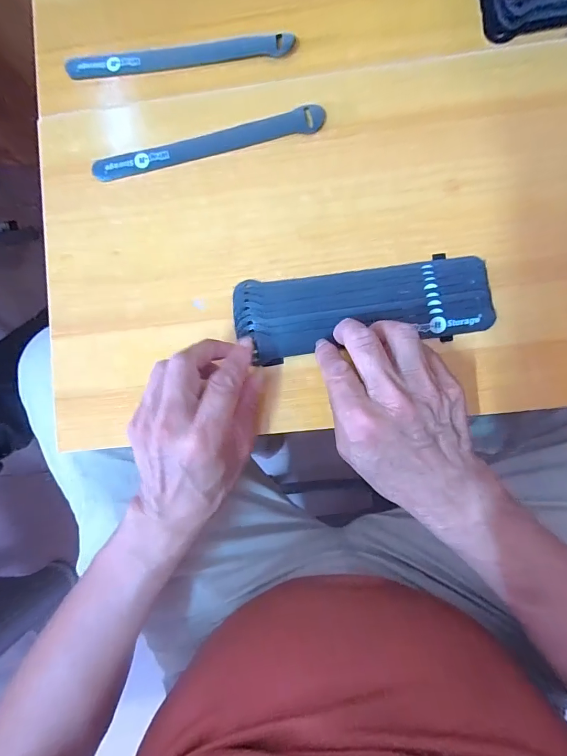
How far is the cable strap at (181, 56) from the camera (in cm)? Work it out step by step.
Opposite edges: (66, 69), (296, 43)
Physical span ≈ 20.1 cm
Span in the image = √((296 - 66)² + (69 - 43)²) = 231 px
Focal length ≈ 390 px
Distance = focal length · physical span / span in the image = 390 · 20.1 / 231 = 33.9 cm
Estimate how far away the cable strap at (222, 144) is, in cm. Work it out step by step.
Opposite edges: (91, 171), (325, 115)
Physical span ≈ 20.7 cm
Span in the image = √((325 - 91)² + (171 - 115)²) = 241 px
Distance = focal length · physical span / span in the image = 390 · 20.7 / 241 = 33.5 cm
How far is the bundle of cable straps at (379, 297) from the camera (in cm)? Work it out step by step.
Opposite edges: (233, 327), (491, 295)
Physical span ≈ 21.1 cm
Span in the image = √((491 - 233)² + (327 - 295)²) = 260 px
Distance = focal length · physical span / span in the image = 390 · 21.1 / 260 = 31.6 cm
